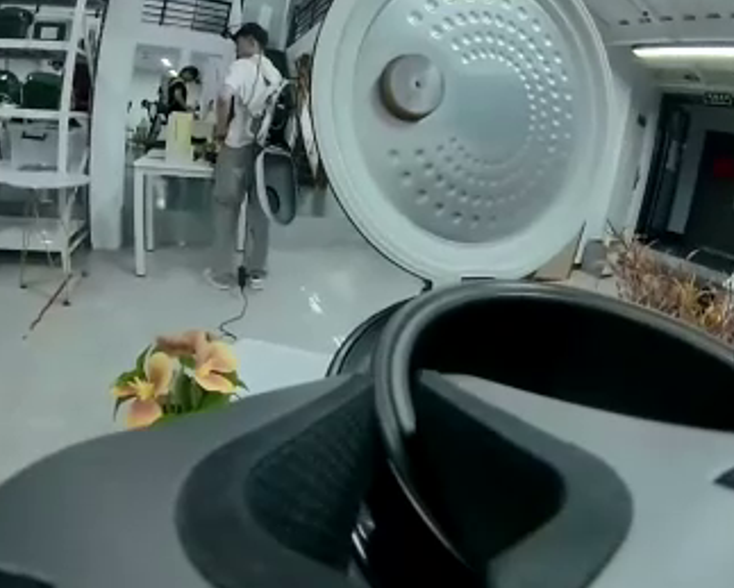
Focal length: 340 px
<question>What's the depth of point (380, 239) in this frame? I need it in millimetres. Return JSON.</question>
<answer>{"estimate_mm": 212}</answer>
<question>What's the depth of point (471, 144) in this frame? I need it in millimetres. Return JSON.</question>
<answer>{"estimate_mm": 221}</answer>
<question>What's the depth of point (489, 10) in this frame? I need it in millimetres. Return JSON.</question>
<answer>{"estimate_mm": 181}</answer>
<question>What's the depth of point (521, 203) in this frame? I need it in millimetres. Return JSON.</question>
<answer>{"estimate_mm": 251}</answer>
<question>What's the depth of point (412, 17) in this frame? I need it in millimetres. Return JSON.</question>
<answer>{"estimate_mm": 172}</answer>
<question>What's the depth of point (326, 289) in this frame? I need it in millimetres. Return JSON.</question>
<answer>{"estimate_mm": 2376}</answer>
